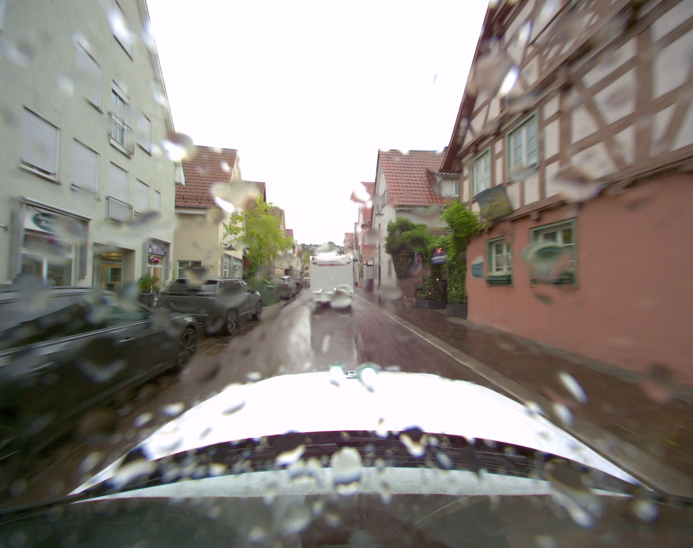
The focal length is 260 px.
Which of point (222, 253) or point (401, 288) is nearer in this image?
point (401, 288)

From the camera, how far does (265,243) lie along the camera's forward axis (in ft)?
45.9

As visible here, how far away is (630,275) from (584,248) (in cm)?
85

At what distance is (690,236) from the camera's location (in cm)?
335

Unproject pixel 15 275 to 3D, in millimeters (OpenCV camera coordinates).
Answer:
(-7428, 62, 5734)

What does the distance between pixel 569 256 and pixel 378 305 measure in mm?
8954

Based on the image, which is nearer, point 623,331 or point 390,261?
point 623,331

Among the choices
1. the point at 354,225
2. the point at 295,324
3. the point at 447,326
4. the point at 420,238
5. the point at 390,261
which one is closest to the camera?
the point at 447,326

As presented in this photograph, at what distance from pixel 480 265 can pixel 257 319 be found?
7735 millimetres

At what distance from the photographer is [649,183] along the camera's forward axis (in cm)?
377

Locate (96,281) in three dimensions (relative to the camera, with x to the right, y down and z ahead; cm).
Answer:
(-759, 26, 771)

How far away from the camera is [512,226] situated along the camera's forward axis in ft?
21.2

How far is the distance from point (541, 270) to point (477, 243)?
251 cm

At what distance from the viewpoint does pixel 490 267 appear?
24.6 ft

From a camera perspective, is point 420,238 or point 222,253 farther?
point 222,253

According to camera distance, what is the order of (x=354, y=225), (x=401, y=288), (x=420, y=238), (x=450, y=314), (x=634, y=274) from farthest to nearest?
(x=354, y=225)
(x=401, y=288)
(x=420, y=238)
(x=450, y=314)
(x=634, y=274)

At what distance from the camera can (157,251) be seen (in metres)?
11.6

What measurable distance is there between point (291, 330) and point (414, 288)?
290 inches

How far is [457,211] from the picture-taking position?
8259 millimetres

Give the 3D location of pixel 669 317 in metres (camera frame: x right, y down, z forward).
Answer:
(4.35, 0.61, 3.54)

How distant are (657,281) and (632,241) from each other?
668 millimetres

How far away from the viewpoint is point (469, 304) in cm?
845

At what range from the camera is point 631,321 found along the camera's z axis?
3983 millimetres
